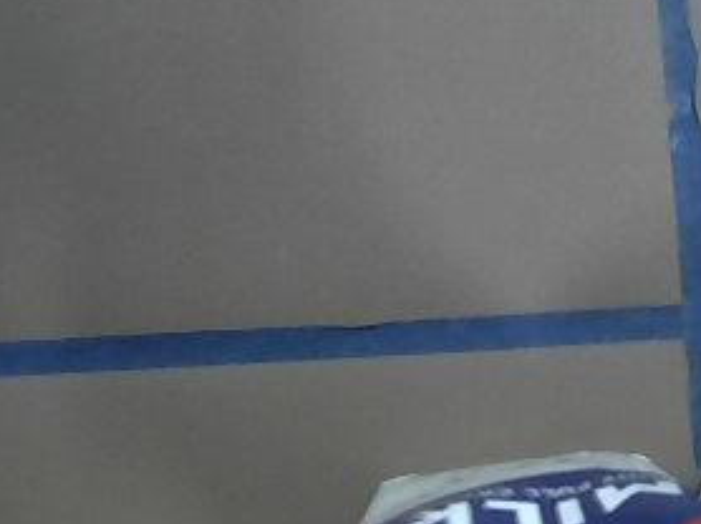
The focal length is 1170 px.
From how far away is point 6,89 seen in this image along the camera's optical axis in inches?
13.20

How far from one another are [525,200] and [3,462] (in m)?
0.16

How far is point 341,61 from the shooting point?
1.077 feet

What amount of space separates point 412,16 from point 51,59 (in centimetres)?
10.0

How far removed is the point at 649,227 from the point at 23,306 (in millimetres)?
173

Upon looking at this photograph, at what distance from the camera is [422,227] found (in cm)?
32.3

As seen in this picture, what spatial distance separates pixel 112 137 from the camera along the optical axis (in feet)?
1.09

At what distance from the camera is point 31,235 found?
0.33 m

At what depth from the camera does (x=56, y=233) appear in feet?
1.09

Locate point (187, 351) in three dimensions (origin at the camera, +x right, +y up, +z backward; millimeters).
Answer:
(-44, -25, -327)

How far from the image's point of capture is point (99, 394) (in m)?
0.33

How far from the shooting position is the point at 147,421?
326mm

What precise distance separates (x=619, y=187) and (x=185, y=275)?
0.399 feet

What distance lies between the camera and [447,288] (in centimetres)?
32.2

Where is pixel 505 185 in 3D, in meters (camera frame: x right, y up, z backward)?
(0.043, 0.021, -0.322)

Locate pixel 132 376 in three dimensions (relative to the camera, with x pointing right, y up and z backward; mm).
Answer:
(-59, -32, -327)

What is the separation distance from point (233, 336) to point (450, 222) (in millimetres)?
67

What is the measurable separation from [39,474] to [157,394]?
1.53 inches
